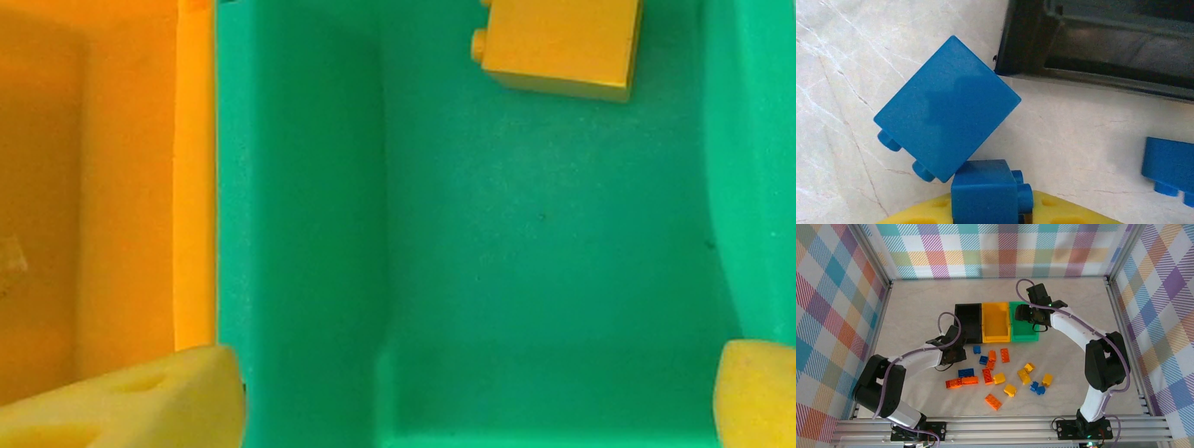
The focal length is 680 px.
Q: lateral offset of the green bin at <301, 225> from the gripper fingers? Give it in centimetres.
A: 4.2 centimeters to the left
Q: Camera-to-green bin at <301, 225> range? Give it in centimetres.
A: approx. 16.5 centimeters
